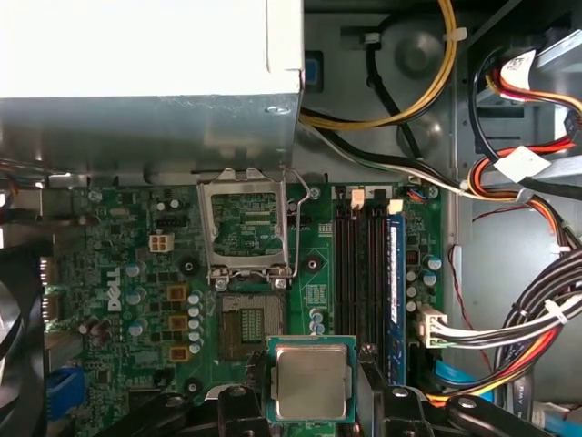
At what distance from the camera does the cpu near (311,381) appear in inches? Answer: 5.9
need distance the open socket near (243,320) to the silver power supply near (146,82)
Give it in inches. Answer: 6.6
Is the open socket near (243,320) nearer the camera than the silver power supply near (146,82), or is it the reverse? Answer: silver power supply
Of the point at (420,393) and the green motherboard near (128,274), which is a longer way from the camera? Answer: green motherboard near (128,274)
Please report the distance between the lens and the point at (259,366). Give it in inches. Answer: 5.6
Please tell me the depth of the point at (318,16) as seen from the camera. Give it in inches. Answer: 8.9
Give me the depth of the point at (71,271). Give it in inches. Answer: 8.6
Guess how far the point at (124,227) is from the lens. Give it in inches. Answer: 8.5
